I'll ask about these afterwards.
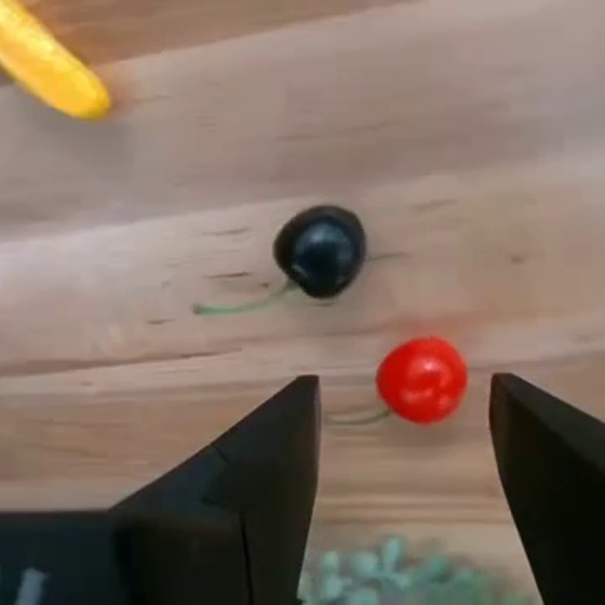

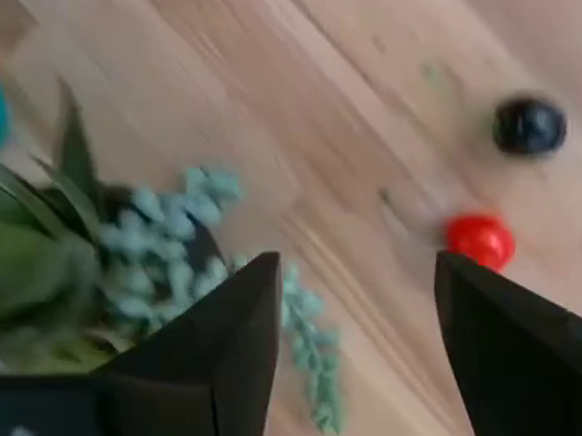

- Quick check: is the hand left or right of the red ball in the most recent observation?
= left
